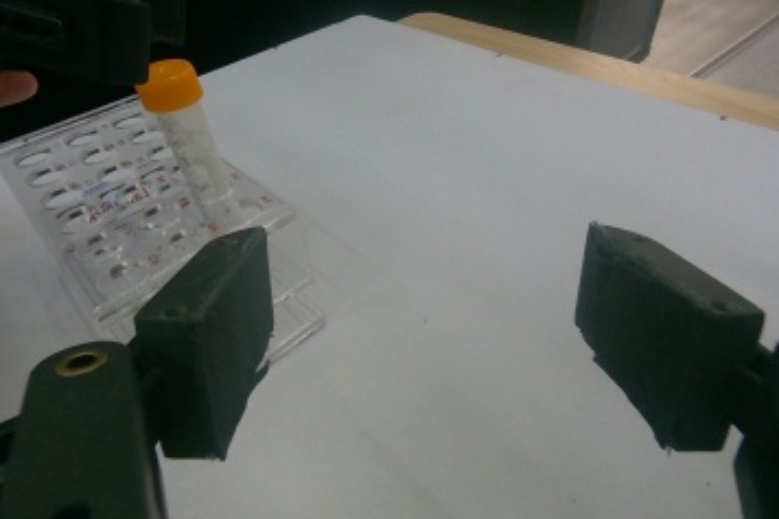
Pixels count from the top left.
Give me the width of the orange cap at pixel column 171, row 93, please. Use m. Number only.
0.020
